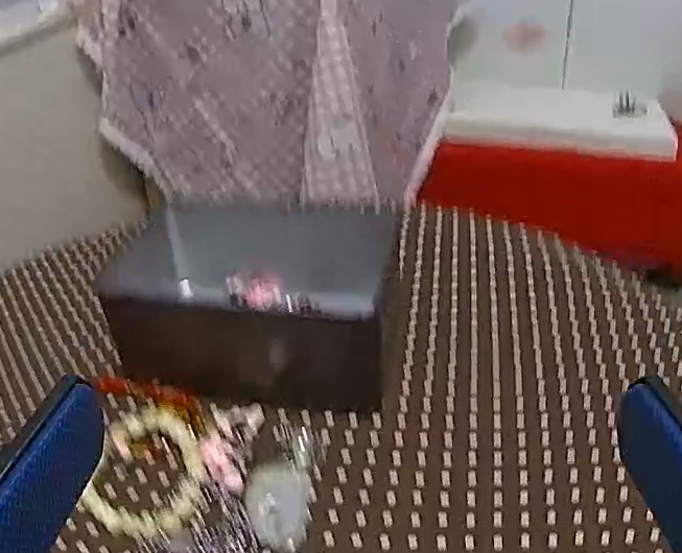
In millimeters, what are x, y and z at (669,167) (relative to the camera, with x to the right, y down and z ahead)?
(734, -229, 1294)

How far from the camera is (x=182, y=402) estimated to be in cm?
32.9

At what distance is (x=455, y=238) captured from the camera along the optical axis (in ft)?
1.47

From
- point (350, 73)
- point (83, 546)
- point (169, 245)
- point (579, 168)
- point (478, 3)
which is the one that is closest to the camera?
point (83, 546)

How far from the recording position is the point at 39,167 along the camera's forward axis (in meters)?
1.01

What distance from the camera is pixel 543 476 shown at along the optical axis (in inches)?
11.09

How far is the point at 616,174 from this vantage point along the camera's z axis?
1.34 meters

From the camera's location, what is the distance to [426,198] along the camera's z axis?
4.957 feet

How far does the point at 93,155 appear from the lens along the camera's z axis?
3.747 ft

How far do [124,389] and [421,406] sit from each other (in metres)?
0.16

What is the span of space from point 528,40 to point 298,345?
1.51 m

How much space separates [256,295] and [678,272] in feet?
4.68

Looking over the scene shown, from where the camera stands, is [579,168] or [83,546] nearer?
[83,546]

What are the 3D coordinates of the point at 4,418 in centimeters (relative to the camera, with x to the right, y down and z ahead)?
(-18.7, 8.4, 32.1)

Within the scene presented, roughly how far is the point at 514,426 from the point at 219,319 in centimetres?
15.2

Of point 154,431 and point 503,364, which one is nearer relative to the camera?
point 154,431

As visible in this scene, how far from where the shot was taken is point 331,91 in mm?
975
